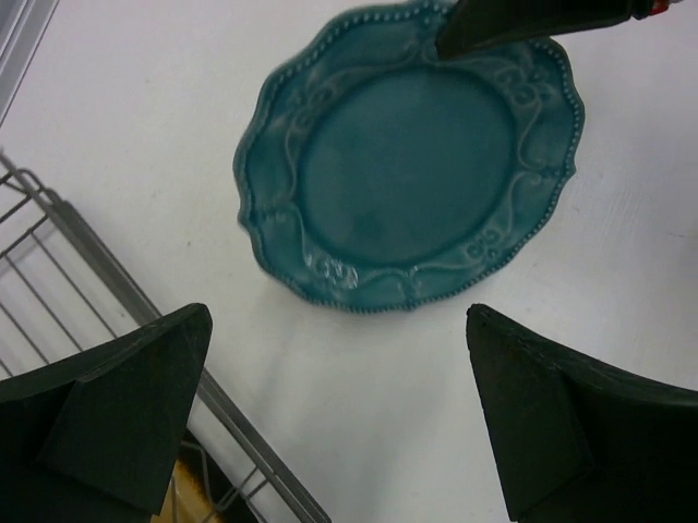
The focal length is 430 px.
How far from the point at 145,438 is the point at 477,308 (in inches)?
4.06

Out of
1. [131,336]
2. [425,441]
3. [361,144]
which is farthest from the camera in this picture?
[425,441]

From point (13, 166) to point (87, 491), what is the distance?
1.372 feet

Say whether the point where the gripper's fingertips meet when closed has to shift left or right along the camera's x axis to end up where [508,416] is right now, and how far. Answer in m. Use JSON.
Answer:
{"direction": "right", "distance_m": 0.047}

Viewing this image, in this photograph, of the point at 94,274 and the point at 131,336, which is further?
the point at 94,274

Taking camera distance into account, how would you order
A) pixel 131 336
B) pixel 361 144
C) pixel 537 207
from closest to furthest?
pixel 131 336, pixel 361 144, pixel 537 207

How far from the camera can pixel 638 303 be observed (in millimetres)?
378

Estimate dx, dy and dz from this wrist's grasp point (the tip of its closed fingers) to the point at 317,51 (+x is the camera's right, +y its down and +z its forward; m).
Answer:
(-0.009, -0.109, 0.032)

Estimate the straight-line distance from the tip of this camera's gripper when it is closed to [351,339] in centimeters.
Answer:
23.4

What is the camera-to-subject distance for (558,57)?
221mm

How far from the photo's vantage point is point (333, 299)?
291 mm

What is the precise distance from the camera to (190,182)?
392 mm

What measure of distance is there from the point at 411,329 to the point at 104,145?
0.33m

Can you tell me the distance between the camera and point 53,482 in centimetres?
7.4

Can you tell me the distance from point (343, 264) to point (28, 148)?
0.34m

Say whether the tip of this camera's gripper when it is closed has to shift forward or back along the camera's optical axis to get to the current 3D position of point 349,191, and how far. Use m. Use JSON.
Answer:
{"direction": "forward", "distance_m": 0.083}

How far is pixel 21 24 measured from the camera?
0.41 metres

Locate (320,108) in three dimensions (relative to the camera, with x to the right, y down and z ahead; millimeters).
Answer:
(-15, -74, 198)

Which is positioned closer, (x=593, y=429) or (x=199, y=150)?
(x=593, y=429)

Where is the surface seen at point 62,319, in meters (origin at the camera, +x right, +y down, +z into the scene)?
(-0.261, 0.048, 0.380)

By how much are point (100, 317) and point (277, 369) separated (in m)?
0.17

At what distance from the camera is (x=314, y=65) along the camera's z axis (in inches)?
7.24

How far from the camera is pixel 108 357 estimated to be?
95 mm

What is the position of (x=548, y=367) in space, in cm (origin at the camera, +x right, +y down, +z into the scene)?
(4.1, 2.1, 8.8)

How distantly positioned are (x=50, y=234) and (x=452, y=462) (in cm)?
41.6

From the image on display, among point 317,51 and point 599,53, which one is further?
point 599,53

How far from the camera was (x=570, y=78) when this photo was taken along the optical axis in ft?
0.75
